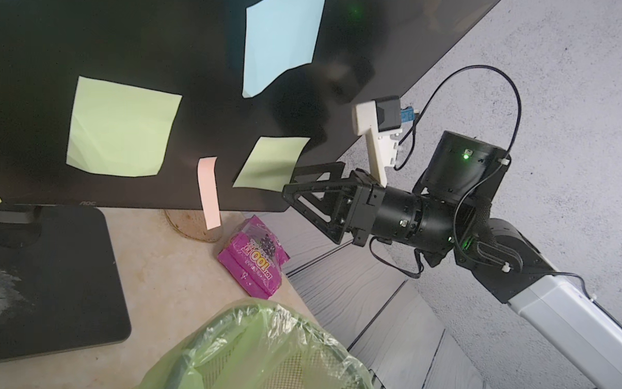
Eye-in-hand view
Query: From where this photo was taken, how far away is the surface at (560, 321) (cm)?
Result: About 40.3cm.
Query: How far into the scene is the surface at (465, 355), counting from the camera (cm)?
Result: I'd estimate 78.7cm.
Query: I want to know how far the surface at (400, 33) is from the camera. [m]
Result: Estimated at 0.367m.
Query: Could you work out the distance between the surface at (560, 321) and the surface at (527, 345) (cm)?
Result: About 41.3cm apart.
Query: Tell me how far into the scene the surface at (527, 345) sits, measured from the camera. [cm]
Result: It's about 75.0cm away.
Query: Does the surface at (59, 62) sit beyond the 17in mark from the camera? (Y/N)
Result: N
